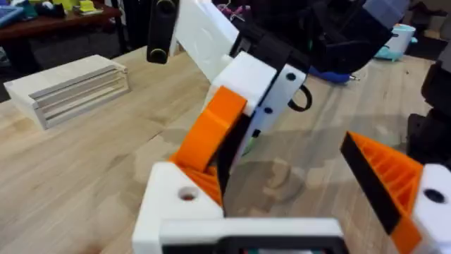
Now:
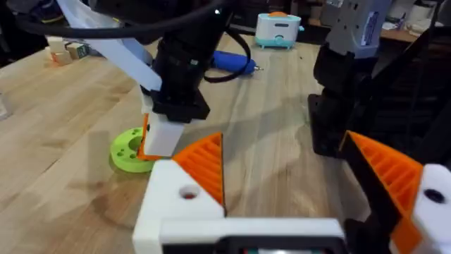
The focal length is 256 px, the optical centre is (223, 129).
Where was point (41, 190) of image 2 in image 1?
[144, 155]
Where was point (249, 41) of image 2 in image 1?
hidden
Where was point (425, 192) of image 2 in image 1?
on the gripper
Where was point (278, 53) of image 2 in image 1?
[379, 65]
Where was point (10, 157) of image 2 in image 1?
[126, 124]
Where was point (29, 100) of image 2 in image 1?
[144, 81]
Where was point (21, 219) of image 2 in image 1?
[129, 173]
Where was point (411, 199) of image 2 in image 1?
on the gripper
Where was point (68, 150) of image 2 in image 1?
[168, 127]
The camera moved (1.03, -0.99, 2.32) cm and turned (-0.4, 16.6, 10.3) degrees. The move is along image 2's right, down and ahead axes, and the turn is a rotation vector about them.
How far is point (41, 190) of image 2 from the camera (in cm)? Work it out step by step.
In image 1: (144, 155)
Lens distortion: small
Corrected for the turn = (144, 155) rotated by (0.4, -16.6, -10.3) degrees = (60, 180)
Disparity in x = 60 − 41 = 19 px
Pixels from centre = 60 − 223 = -163 px
Depth = (focal length × move right − pixels from centre × move ahead) / disparity = (256 × 1.03 − (-163) × 2.32) / 19 = (263.68 − (-378.16)) / 19 = 641.84 / 19 = 33.8 cm
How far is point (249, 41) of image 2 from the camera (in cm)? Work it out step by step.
In image 1: hidden, so can't triangulate
Estimated depth ≈ 86.6 cm
